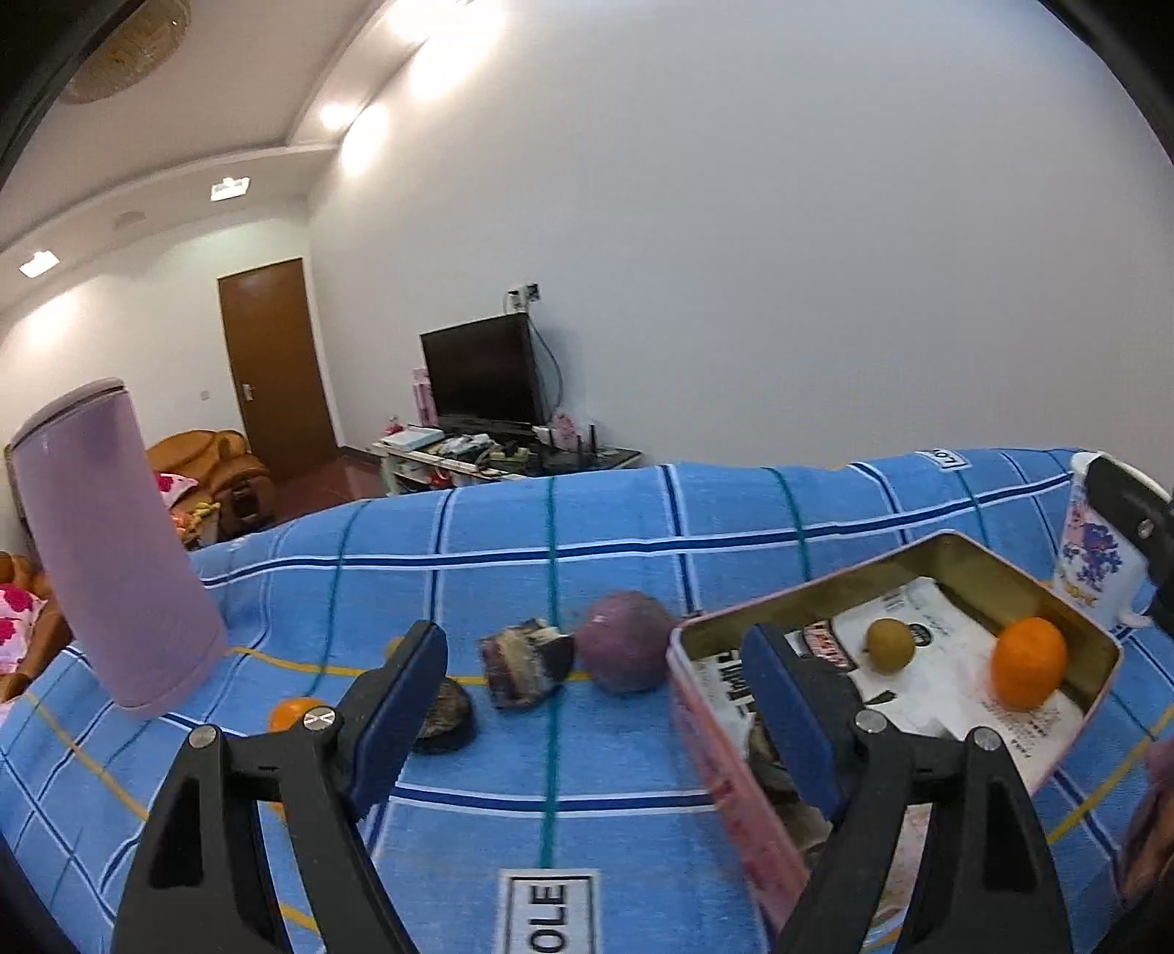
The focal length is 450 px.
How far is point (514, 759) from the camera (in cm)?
17.8
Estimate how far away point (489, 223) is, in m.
1.629
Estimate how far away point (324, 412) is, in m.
3.760
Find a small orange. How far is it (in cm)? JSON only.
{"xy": [287, 710], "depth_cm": 16.9}
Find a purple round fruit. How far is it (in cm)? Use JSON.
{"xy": [621, 637], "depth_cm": 19.3}
